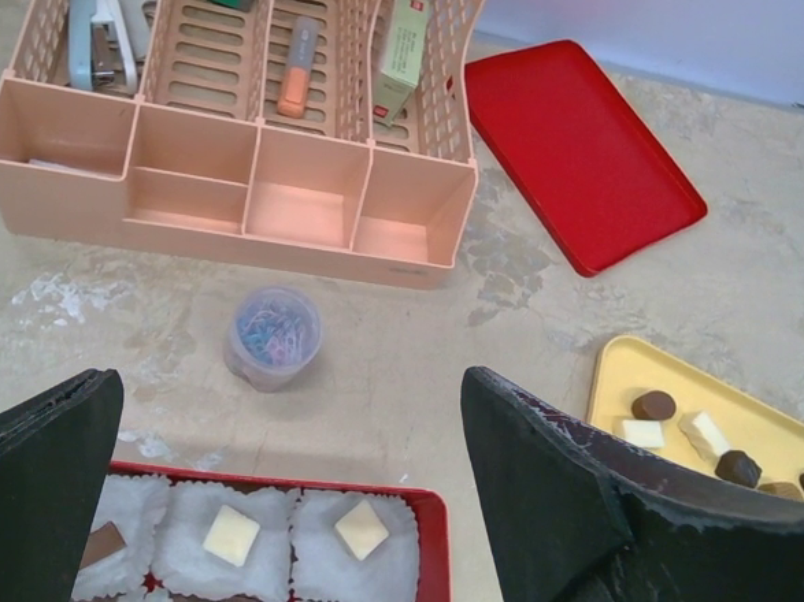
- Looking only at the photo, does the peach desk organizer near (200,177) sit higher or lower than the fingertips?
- Higher.
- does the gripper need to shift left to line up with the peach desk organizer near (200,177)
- Yes.
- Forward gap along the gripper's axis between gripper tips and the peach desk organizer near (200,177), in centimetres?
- Approx. 24.2 centimetres.
